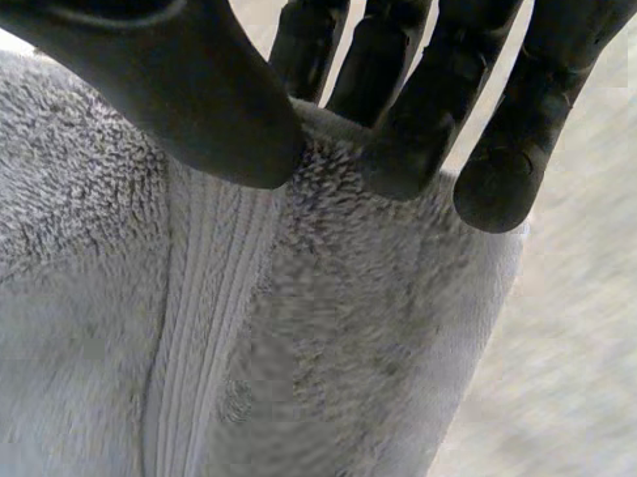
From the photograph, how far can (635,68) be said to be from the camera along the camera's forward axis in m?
0.53

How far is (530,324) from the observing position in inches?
22.64

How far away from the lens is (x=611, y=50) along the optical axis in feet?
1.75

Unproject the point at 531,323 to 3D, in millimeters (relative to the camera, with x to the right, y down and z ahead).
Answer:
(240, 96, 574)

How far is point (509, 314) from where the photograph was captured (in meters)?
0.58

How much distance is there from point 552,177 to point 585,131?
59 mm

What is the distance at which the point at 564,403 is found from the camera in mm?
561

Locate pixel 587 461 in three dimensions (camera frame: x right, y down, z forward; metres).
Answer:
(0.293, 0.243, 0.553)

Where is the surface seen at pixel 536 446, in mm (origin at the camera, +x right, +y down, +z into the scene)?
(246, 234, 574)

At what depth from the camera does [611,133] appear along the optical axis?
537mm

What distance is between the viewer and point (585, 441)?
0.55 meters

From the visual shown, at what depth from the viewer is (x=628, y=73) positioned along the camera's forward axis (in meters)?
0.53

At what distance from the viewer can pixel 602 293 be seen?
1.783ft
